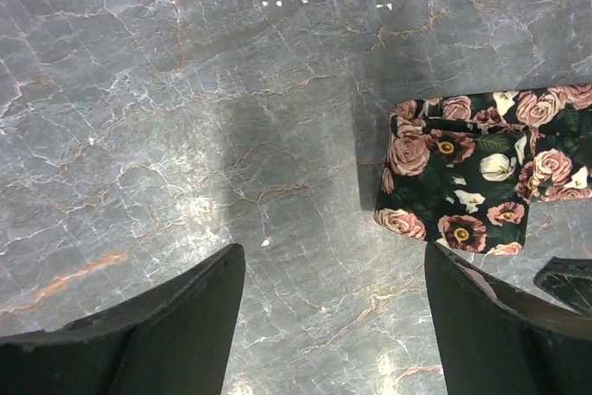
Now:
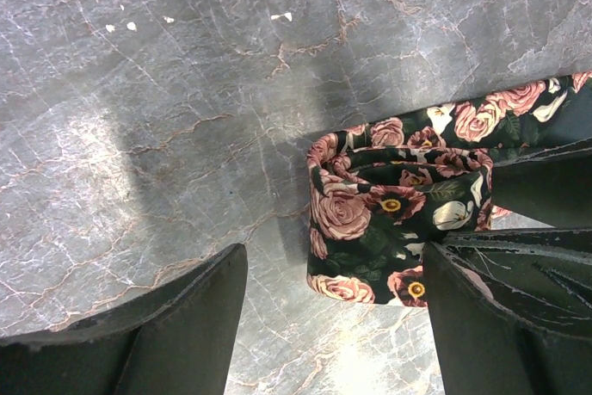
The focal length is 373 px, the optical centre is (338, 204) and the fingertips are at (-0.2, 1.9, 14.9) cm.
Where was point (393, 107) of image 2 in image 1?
[464, 88]
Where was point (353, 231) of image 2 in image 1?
[414, 168]
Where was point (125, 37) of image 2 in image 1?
[273, 10]
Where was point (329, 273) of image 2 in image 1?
[392, 206]
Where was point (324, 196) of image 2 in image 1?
[397, 137]
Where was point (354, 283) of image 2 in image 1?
[412, 219]
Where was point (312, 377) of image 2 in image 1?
[366, 314]
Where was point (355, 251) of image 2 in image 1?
[414, 188]
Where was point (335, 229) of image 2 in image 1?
[401, 166]
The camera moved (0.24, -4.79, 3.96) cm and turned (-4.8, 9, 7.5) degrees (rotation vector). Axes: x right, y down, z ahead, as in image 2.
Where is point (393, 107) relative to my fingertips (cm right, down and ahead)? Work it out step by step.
Same point in image 1: (464, 88)
Lens distortion: small
Without the rotation = (464, 88) rotated by (4.8, -9, -7.5) degrees = (387, 46)
Parallax in y = 46 - 107 = -61 px
Pixels from centre = 46 - 204 = -158 px
Depth = (focal length * move down - pixels from centre * move ahead) / parallax = (373 * (-4.79) - (-158) * 3.96) / (-61) = (-1786.67 - (-625.68)) / (-61) = -1160.99 / (-61) = 19.0 cm
Right of the camera = (x - centre x) * depth / focal length = (393 - 338) * 19.0 / 373 = 2.8 cm
Down from the camera = (y - centre y) * depth / focal length = (107 - 204) * 19.0 / 373 = -4.9 cm
Offset = (right, down, depth) - fingertips = (2.8, -4.9, 19.0) - (-0.2, 1.9, 14.9) = (3.0, -6.8, 4.1) cm
Between the fingers? no
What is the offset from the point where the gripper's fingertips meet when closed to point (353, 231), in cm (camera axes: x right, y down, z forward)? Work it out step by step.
Same point in image 1: (414, 168)
Lens distortion: small
Without the rotation = (414, 168) rotated by (4.8, -9, -7.5) degrees = (348, 131)
Parallax in y = 131 - 231 = -100 px
Pixels from centre = 131 - 204 = -73 px
Depth = (focal length * move down - pixels from centre * move ahead) / parallax = (373 * (-4.79) - (-73) * 3.96) / (-100) = (-1786.67 - (-289.08)) / (-100) = -1497.59 / (-100) = 15.0 cm
Right of the camera = (x - centre x) * depth / focal length = (353 - 338) * 15.0 / 373 = 0.6 cm
Down from the camera = (y - centre y) * depth / focal length = (231 - 204) * 15.0 / 373 = 1.1 cm
Offset = (right, down, depth) - fingertips = (0.6, 1.1, 15.0) - (-0.2, 1.9, 14.9) = (0.8, -0.8, 0.1) cm
Between the fingers? maybe
